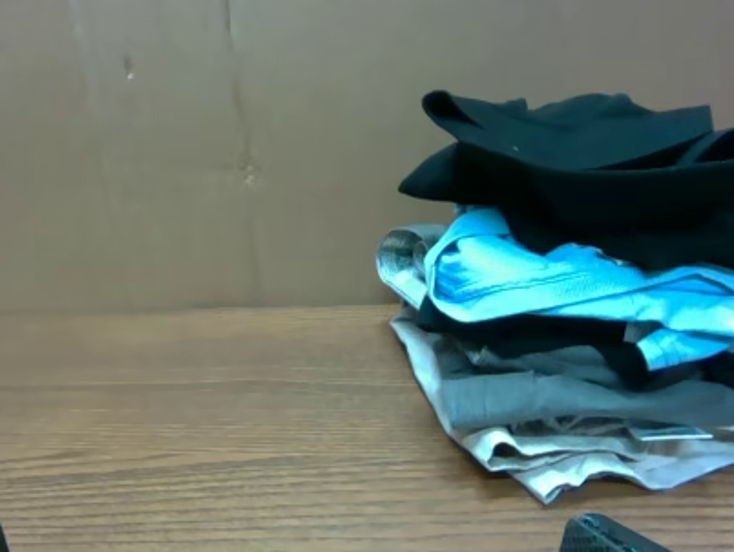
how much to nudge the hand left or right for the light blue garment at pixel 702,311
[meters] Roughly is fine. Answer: 0.23 m to the right.
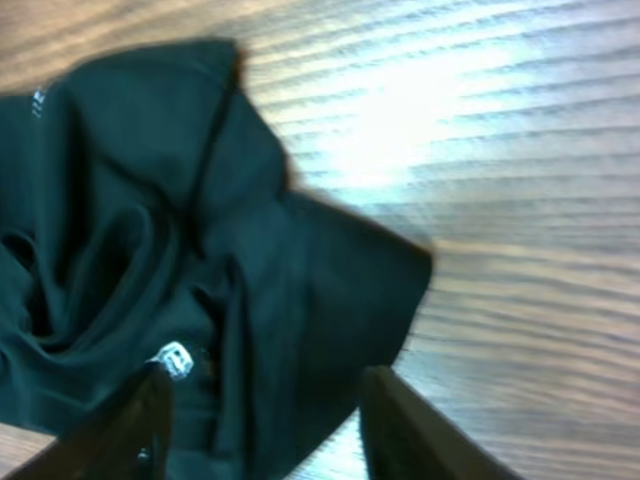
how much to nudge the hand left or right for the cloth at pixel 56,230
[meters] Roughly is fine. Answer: 0.09 m to the left.
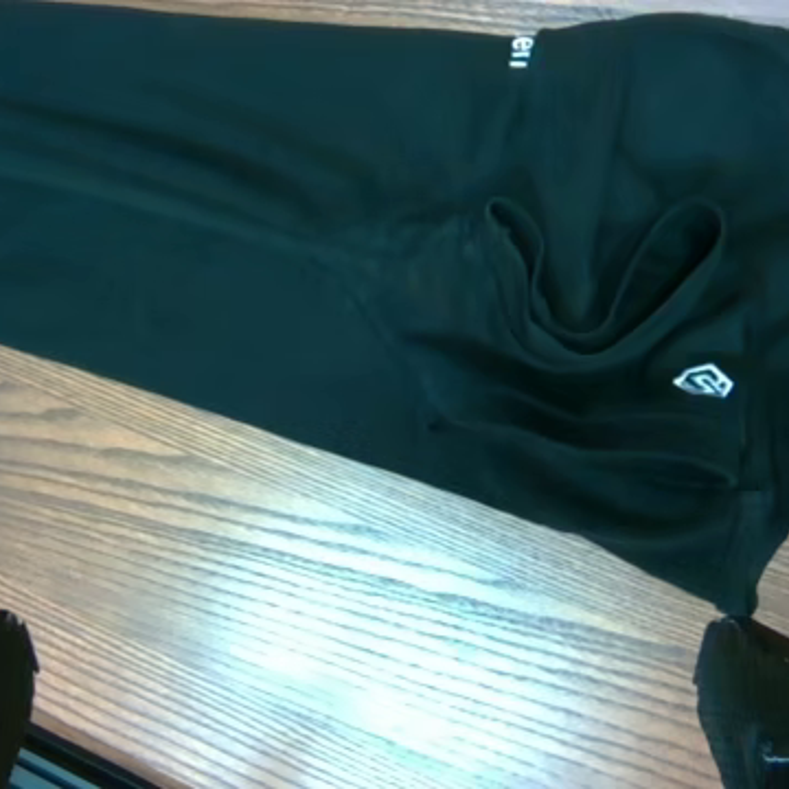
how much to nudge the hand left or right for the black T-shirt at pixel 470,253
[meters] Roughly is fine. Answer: 0.05 m to the right.
